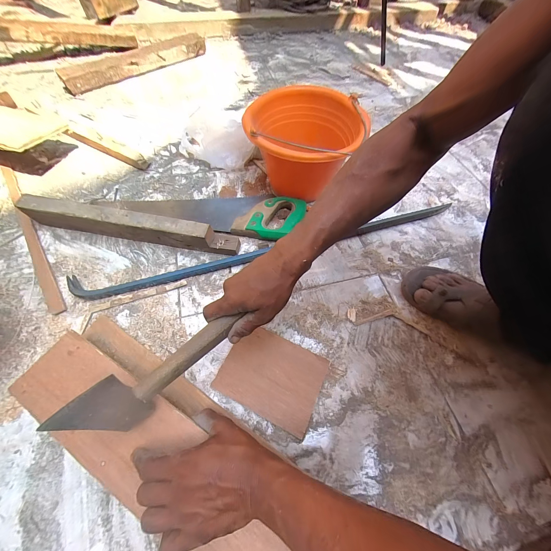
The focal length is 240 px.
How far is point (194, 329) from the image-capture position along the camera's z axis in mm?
425

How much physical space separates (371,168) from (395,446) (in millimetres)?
387

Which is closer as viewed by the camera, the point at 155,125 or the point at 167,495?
the point at 167,495

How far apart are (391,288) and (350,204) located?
0.26 metres

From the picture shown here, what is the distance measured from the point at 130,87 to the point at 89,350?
3.086 feet

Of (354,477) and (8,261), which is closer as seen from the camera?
(354,477)

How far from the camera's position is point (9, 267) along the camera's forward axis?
47.4cm

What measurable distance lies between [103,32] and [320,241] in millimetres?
1386

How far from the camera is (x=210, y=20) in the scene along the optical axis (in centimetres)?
99.7

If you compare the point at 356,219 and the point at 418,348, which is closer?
the point at 356,219

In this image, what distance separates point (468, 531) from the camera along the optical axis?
0.30m

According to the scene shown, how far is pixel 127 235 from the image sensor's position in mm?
499

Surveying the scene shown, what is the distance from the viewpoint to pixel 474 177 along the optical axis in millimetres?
623

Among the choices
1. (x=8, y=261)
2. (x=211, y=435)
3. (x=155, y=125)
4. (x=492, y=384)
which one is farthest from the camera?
(x=155, y=125)

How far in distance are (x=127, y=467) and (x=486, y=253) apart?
498 millimetres

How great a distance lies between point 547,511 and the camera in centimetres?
31.2

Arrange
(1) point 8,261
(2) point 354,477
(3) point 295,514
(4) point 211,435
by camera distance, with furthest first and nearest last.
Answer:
(1) point 8,261 > (2) point 354,477 > (4) point 211,435 > (3) point 295,514

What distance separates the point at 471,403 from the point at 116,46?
165.8 centimetres

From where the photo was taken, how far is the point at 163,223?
46.0 centimetres

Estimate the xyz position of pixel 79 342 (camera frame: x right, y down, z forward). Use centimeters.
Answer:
(-29.0, 9.8, 34.9)

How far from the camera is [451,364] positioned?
0.40 metres

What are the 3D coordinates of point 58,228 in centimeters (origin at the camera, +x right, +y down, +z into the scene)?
(-48.2, -10.5, 52.4)

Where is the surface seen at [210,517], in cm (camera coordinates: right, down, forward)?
(-6.4, 23.6, 23.1)
